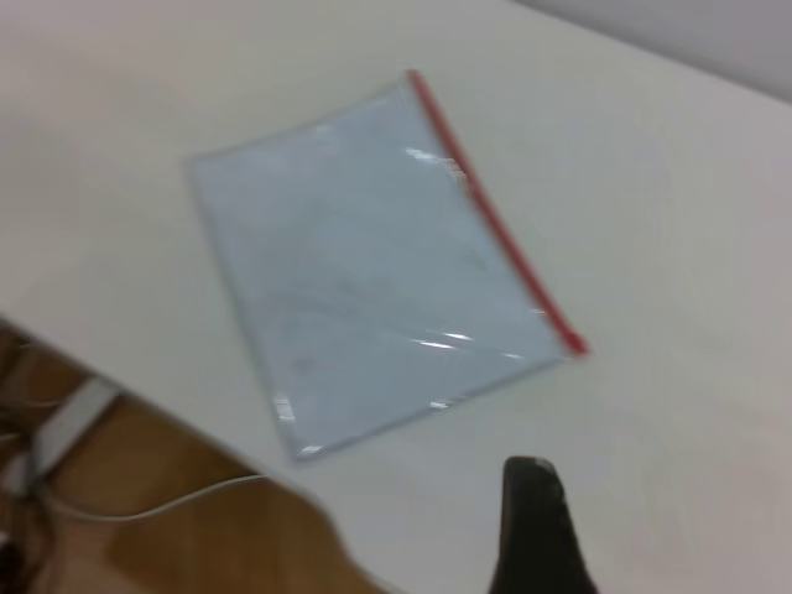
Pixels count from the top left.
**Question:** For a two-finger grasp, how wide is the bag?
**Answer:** ~232 millimeters

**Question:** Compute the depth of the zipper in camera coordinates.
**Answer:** ~646 millimeters

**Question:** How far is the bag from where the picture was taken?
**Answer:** ~619 millimeters

